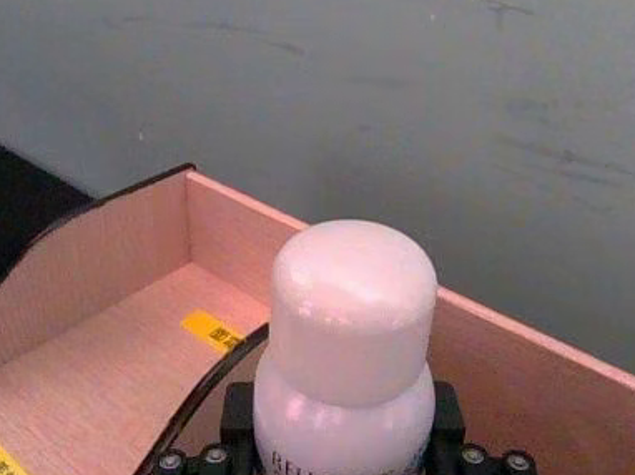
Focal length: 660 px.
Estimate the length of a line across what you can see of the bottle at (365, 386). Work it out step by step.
Real span ≈ 3.8 cm
Edges: (255, 383), (432, 388)
Span in pixels = √((432 − 255)² + (388 − 383)²) = 177 px
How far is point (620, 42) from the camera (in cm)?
26.0
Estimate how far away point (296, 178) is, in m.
0.410
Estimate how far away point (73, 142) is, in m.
0.573
